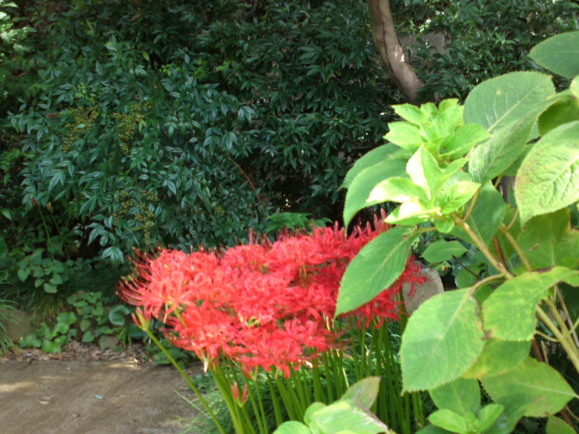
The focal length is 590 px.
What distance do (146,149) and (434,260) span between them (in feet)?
9.57

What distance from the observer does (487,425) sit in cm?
103

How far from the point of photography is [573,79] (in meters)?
0.96

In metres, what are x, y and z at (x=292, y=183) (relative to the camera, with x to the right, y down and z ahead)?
(0.03, -0.29, 5.03)

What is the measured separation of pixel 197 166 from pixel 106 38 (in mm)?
1638

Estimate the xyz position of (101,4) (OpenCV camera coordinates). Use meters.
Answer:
(-1.61, -1.81, 5.11)

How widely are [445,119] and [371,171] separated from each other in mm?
157

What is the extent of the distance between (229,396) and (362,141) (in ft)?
11.3

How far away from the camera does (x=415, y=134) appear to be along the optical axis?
1039 mm

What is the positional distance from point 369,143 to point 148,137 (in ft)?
5.72

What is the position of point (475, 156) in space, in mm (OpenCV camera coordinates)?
(307, -100, 967)

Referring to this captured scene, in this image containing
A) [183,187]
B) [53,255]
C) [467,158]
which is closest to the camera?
[467,158]

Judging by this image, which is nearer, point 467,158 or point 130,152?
point 467,158

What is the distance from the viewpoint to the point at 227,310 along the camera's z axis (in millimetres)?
1453

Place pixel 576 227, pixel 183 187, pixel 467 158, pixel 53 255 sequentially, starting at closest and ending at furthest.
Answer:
pixel 467 158
pixel 576 227
pixel 183 187
pixel 53 255

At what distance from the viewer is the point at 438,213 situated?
2.90 ft

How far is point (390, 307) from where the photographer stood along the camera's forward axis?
148 centimetres

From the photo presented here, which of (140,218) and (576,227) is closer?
(576,227)

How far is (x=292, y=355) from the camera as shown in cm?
130

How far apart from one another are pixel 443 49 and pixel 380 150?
4.44 meters

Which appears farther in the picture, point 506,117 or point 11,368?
point 11,368

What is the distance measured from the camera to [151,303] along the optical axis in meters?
1.37

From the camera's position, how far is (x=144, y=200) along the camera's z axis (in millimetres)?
4143
